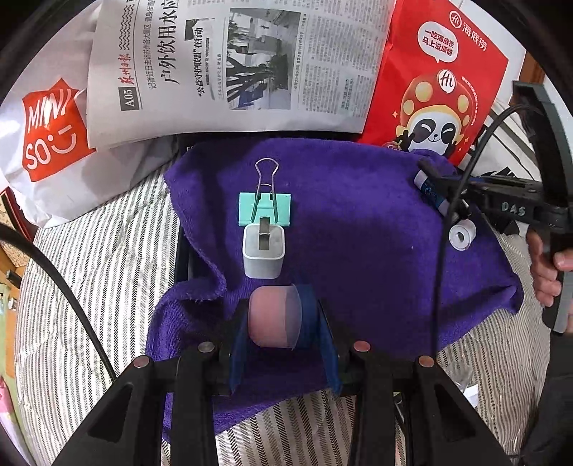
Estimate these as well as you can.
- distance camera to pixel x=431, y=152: 23cm
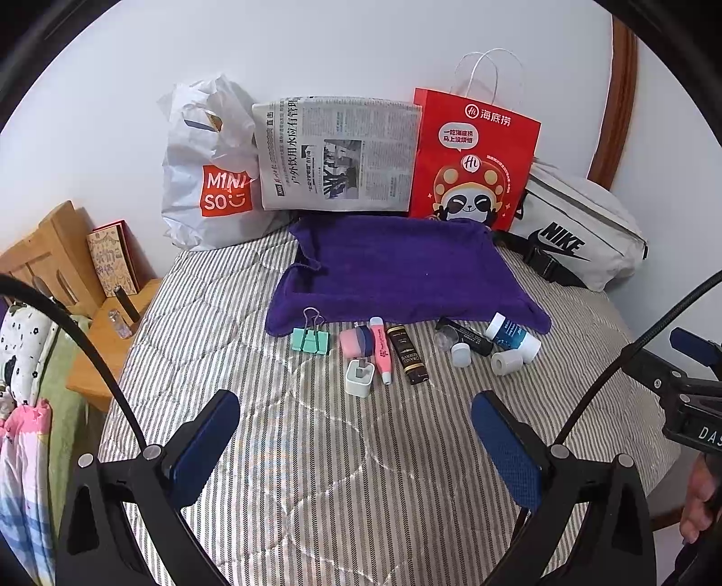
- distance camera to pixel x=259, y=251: 45cm
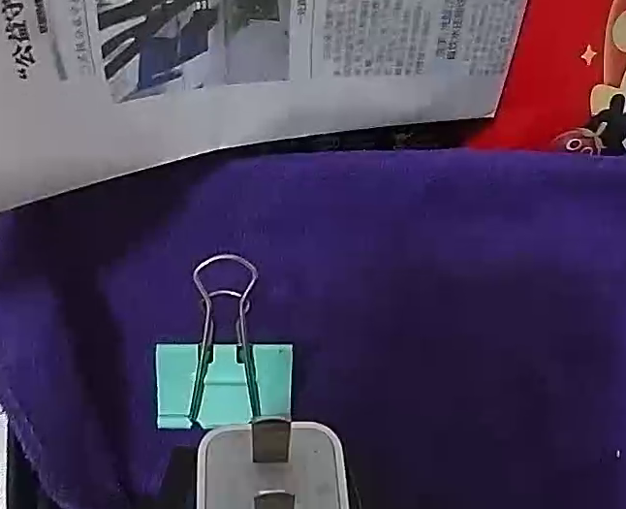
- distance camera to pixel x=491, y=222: 24cm
